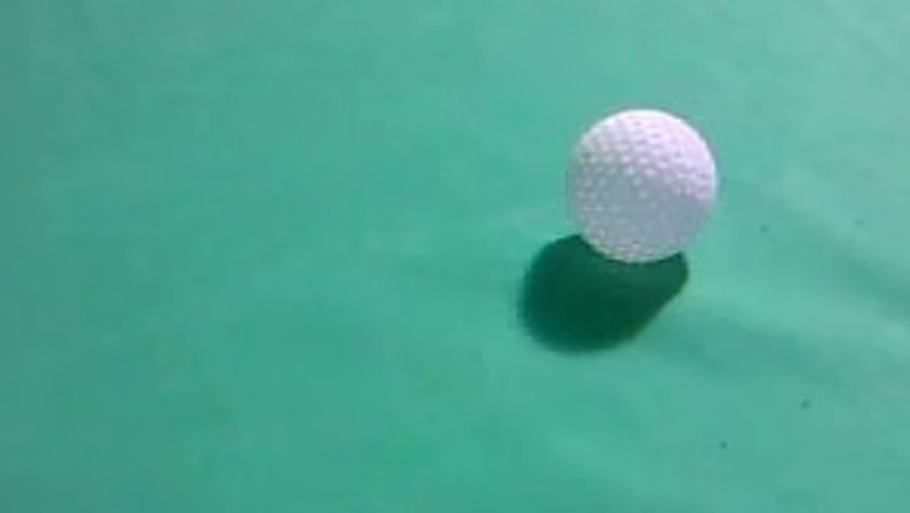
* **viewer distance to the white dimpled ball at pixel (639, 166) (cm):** 37.8
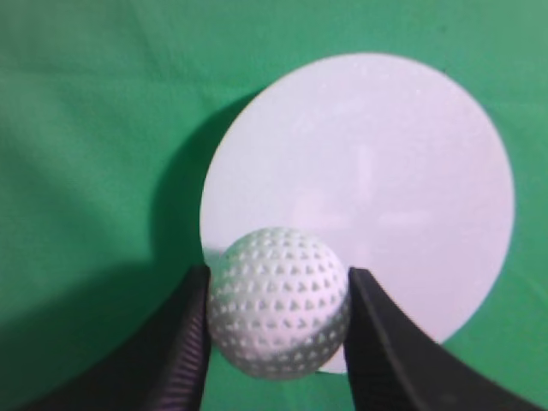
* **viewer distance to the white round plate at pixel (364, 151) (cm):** 15.8
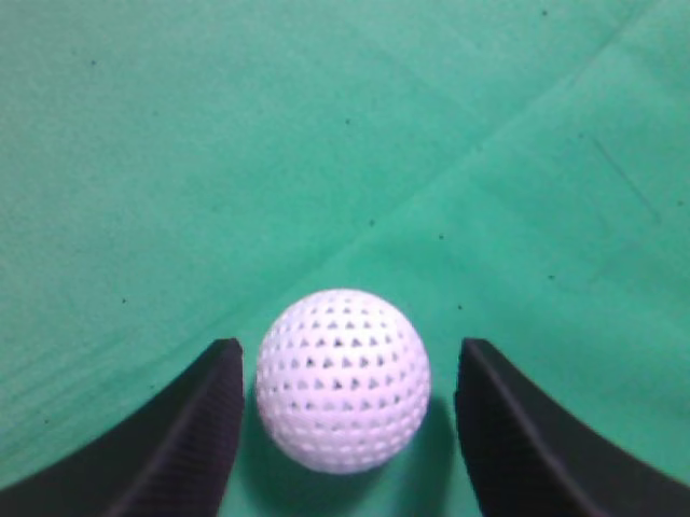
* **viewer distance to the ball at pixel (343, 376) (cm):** 10.4
